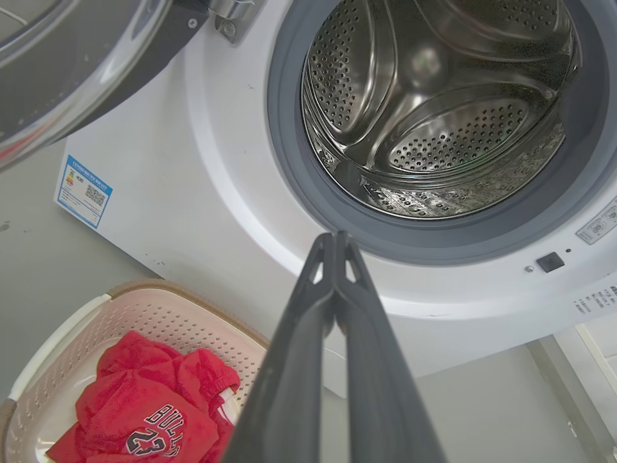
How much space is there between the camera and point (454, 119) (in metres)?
0.631

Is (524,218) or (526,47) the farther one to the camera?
(526,47)

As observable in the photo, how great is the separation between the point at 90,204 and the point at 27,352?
0.667 feet

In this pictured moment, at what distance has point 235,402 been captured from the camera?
491mm

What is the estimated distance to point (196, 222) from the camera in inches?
17.13

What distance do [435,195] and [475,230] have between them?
34.6 cm

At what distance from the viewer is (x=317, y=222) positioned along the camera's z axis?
1.317 ft

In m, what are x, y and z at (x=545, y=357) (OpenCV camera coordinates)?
(1.123, 0.606, 1.401)

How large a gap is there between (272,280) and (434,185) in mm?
458

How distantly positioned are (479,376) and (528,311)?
79.4 centimetres

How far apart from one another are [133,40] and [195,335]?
1.352 feet

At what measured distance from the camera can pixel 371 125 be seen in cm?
68.0

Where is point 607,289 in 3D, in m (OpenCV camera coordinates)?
(0.327, 0.064, 0.312)

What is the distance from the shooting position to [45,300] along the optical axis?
18.10 inches

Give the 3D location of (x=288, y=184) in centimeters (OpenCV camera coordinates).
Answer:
(-2.3, -5.5, 38.1)

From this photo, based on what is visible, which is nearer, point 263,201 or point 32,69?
point 32,69

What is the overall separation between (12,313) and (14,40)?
1.294 ft

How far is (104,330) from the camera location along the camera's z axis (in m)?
0.431

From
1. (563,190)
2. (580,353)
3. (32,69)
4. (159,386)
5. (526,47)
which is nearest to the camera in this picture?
(32,69)

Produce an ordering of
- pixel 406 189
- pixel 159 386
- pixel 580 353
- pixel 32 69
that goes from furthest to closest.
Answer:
1. pixel 580 353
2. pixel 406 189
3. pixel 159 386
4. pixel 32 69

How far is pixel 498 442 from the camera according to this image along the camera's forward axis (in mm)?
874

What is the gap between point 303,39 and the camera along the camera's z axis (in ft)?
0.918
